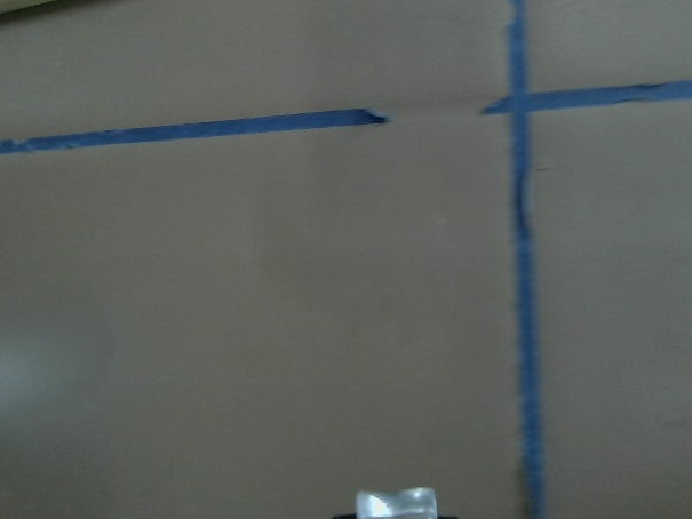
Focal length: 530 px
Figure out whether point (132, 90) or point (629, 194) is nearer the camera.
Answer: It looks like point (629, 194) is nearer.
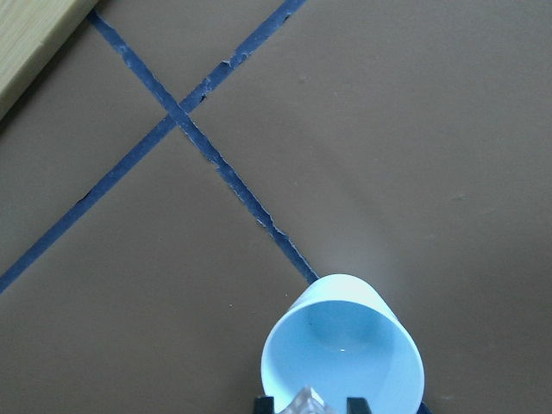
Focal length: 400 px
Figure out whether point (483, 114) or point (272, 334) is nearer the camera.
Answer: It looks like point (272, 334) is nearer.
